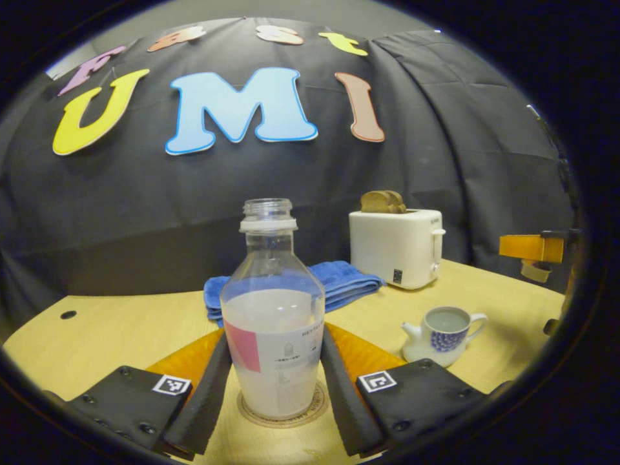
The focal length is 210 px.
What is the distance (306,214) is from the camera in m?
0.495

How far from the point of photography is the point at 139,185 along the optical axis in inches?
13.63

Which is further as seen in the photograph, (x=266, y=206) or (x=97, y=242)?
(x=97, y=242)

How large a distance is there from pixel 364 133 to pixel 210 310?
647mm

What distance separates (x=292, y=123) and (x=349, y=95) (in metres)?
0.262

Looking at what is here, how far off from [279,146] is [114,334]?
613mm

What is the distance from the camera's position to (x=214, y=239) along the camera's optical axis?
0.424m

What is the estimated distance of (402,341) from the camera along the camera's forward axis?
247 mm

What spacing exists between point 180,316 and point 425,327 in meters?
0.434

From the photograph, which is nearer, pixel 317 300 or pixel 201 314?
pixel 317 300

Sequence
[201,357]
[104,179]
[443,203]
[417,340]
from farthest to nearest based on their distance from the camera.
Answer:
[443,203] > [104,179] > [417,340] > [201,357]

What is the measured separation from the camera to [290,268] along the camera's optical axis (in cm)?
10.6

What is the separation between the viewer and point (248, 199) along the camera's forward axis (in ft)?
1.450

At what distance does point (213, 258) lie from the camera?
16.85 inches

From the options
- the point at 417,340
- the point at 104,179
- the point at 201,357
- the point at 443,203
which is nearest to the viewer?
the point at 201,357

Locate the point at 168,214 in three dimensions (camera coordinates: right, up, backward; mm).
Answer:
(-313, 48, -380)

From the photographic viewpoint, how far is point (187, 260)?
0.407 m

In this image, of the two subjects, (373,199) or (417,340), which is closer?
(417,340)

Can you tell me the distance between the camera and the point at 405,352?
0.662 ft

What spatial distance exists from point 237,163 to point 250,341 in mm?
435

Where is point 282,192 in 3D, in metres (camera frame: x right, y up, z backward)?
(-0.062, 0.105, -0.468)

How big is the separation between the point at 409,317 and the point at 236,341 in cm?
32.6

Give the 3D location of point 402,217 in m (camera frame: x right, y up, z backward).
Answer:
(0.185, 0.033, -0.379)
